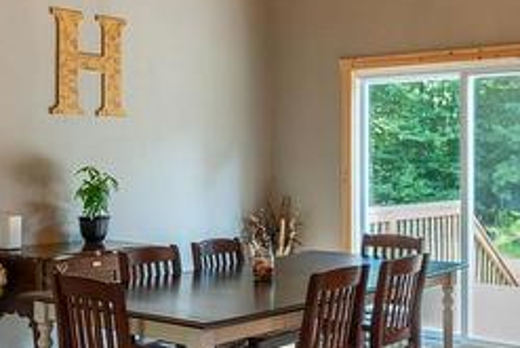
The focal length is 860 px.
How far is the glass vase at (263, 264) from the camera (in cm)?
394.7
